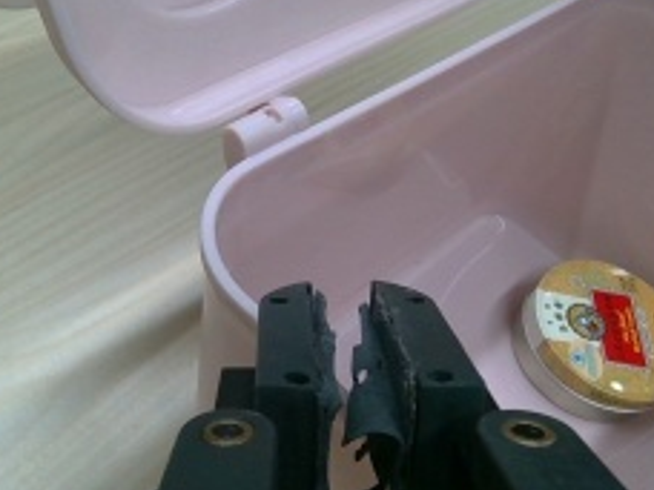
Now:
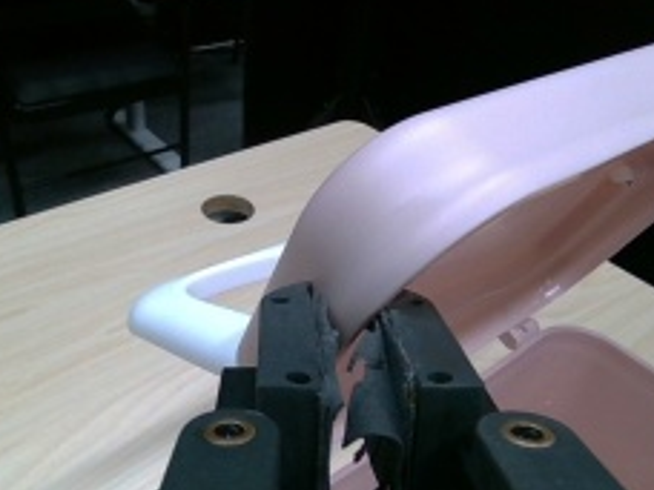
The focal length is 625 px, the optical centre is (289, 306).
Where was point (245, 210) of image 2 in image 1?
out of view
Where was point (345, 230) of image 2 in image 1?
moved
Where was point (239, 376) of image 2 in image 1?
on the gripper
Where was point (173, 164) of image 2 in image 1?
out of view
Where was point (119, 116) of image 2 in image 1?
out of view
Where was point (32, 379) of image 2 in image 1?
out of view
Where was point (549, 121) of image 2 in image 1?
out of view
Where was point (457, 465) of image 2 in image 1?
on the gripper
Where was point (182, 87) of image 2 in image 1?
out of view
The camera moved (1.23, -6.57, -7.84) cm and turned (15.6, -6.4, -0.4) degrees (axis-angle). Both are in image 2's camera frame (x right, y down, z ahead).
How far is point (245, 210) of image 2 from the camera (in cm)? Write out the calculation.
Match in image 1: out of view, so can't triangulate
Depth ≈ 59.7 cm
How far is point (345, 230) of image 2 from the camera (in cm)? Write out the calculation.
Match in image 1: it moved, so can't triangulate
Depth ≈ 10.7 cm
